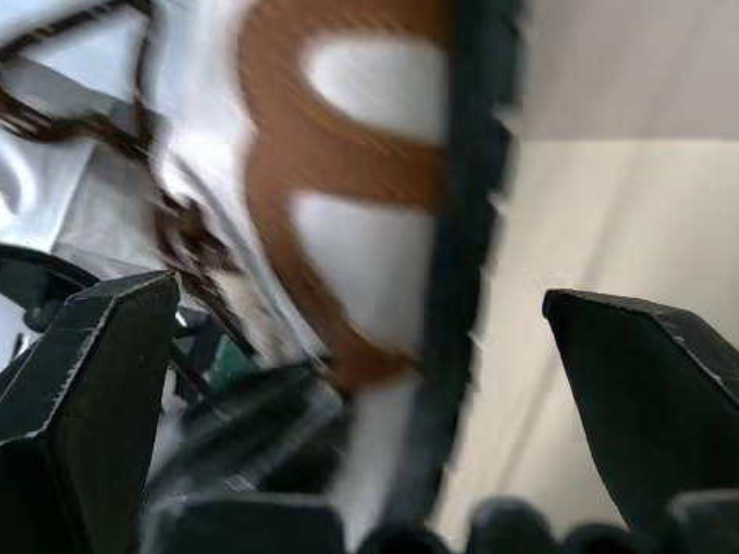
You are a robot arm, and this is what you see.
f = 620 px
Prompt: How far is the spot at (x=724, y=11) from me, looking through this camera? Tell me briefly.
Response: 271 millimeters or so.

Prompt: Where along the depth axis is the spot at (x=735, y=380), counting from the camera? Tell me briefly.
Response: Roughly 70 millimeters.

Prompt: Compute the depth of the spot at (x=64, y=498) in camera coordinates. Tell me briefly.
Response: Close to 59 millimeters.

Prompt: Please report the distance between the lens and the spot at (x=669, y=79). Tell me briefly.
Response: About 285 millimeters.

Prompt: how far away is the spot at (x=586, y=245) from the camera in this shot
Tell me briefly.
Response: Estimated at 297 millimeters.

